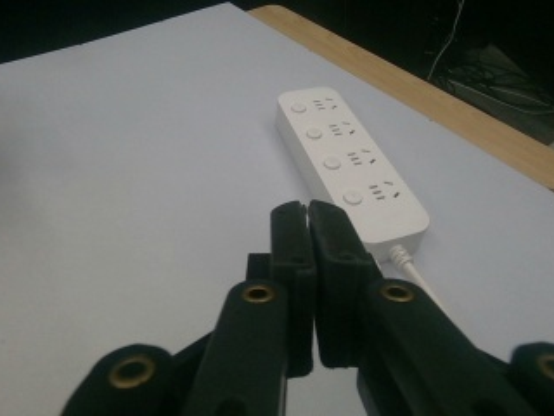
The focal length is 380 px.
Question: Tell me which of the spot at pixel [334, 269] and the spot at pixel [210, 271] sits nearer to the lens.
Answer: spot at pixel [334, 269]

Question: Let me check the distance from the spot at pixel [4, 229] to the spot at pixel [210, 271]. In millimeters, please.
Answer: 176

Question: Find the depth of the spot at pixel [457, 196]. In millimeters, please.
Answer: 359

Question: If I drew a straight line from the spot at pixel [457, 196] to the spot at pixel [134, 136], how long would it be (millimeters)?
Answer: 326

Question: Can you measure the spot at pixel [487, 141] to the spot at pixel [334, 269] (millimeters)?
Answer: 448

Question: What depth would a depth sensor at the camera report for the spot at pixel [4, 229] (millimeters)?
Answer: 299

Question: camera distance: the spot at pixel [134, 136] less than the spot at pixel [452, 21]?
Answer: yep

